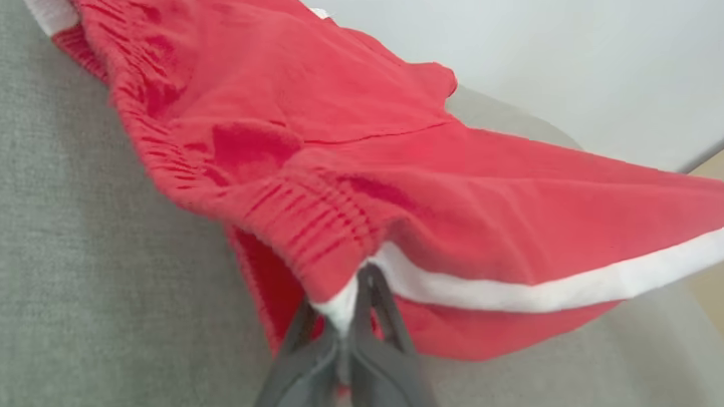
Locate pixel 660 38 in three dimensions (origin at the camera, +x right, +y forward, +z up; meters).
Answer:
(0.466, 0.805, 0.256)

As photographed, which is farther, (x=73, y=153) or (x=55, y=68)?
(x=55, y=68)

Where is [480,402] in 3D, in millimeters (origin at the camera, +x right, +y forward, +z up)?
(53, 207, -88)

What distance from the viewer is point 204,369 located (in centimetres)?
13.7

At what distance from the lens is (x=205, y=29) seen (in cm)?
20.3

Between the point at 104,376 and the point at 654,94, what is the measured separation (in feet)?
3.350

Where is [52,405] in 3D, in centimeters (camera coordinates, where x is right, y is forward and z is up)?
(-7.4, 10.6, -4.8)

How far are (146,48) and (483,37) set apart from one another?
57.8cm

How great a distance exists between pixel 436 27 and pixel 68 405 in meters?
0.607

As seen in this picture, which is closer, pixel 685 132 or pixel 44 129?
pixel 44 129

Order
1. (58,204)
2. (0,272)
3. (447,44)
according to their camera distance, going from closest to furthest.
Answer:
(0,272) → (58,204) → (447,44)

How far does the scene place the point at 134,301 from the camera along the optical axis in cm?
13.6

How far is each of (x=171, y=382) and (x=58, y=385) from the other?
0.093 ft

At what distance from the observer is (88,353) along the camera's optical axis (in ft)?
0.391

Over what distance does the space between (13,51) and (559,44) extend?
71.6 cm

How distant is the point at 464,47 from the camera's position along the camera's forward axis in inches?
26.49

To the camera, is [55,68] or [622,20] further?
[622,20]

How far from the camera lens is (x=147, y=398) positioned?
0.121 m

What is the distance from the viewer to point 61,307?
123 mm

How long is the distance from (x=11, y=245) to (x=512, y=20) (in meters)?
0.665

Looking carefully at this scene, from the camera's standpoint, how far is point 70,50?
189mm

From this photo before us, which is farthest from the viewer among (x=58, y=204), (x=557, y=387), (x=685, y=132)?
(x=685, y=132)

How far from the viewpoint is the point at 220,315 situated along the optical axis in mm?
152
